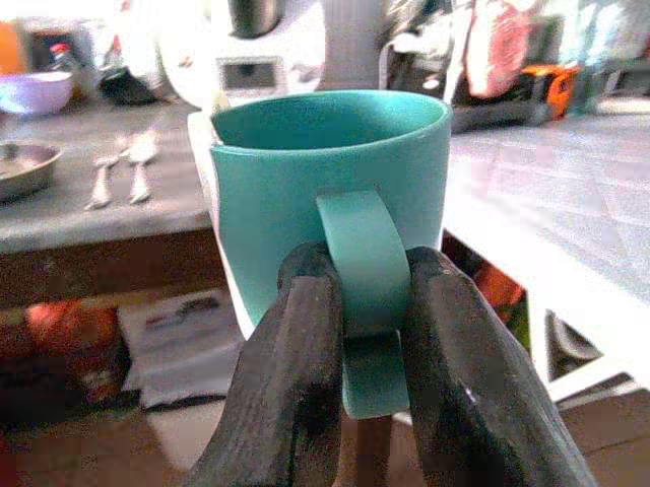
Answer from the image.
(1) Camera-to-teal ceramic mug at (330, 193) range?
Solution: 96 millimeters
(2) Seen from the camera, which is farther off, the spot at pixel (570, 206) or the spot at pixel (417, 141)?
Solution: The spot at pixel (570, 206)
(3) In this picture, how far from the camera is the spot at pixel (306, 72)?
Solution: 748 millimeters
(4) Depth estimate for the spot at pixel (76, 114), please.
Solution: 798 millimeters
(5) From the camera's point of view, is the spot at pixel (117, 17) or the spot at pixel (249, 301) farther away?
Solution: The spot at pixel (117, 17)
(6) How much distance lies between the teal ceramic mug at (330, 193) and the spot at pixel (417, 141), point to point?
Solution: 24 millimeters
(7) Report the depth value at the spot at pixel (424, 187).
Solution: 110 millimeters
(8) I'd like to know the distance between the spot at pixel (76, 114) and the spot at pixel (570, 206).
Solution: 846 millimeters
